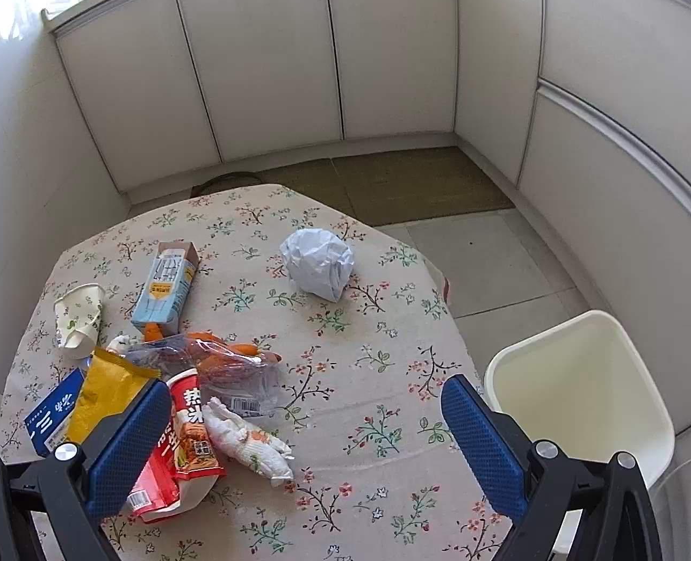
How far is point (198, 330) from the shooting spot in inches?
13.24

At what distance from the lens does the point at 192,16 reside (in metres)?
0.602

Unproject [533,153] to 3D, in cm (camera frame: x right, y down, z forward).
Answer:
(47.3, -31.0, 68.1)

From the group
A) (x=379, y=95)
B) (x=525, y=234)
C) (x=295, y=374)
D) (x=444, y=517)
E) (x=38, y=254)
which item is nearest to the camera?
(x=444, y=517)

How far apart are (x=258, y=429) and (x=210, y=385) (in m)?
0.061

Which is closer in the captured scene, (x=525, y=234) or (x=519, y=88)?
(x=519, y=88)

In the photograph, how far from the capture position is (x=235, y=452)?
0.223 m

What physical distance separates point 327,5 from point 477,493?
1037 mm

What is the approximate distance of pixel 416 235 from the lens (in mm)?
809

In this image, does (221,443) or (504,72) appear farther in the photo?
(504,72)

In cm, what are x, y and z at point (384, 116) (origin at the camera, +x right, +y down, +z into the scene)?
(13.8, -52.5, 97.3)

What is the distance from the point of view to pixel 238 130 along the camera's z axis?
0.899m

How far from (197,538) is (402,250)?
37.9cm

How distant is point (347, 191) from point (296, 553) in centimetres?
89.2

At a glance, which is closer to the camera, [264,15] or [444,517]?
[444,517]

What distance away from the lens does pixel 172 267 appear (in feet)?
1.157

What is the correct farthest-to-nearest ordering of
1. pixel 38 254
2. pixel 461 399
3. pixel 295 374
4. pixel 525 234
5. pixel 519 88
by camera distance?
1. pixel 525 234
2. pixel 519 88
3. pixel 38 254
4. pixel 295 374
5. pixel 461 399

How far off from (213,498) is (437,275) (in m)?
0.378

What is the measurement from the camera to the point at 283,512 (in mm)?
212

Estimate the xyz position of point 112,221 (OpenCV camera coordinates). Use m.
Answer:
(-0.750, -0.199, 0.873)

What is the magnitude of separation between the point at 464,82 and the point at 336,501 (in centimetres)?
110.7

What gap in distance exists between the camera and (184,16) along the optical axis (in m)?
0.594

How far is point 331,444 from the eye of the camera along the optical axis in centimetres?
25.4
